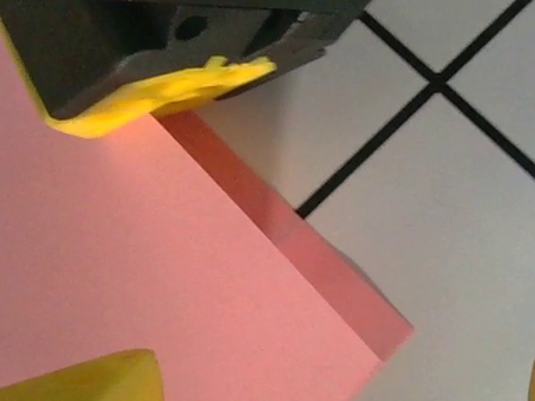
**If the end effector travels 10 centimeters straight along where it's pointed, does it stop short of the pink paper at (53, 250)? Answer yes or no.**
no

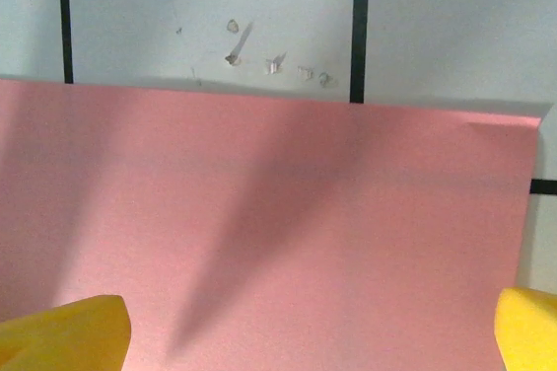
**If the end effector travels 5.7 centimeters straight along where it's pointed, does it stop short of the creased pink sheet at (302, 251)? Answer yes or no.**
no

